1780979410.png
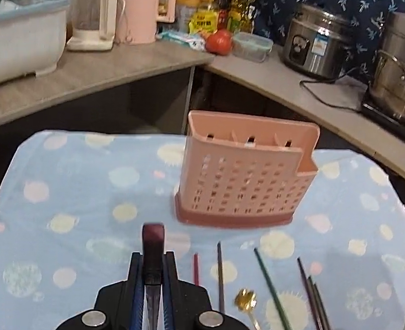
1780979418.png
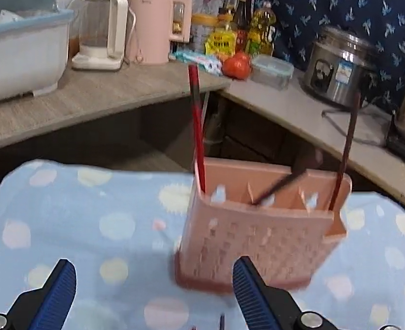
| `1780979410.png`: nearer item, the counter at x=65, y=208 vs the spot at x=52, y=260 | The spot at x=52, y=260. |
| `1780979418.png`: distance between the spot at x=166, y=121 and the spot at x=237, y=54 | 360 millimeters. |
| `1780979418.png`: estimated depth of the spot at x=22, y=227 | 349 millimeters. |
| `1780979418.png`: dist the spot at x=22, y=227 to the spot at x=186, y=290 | 238 millimeters. |
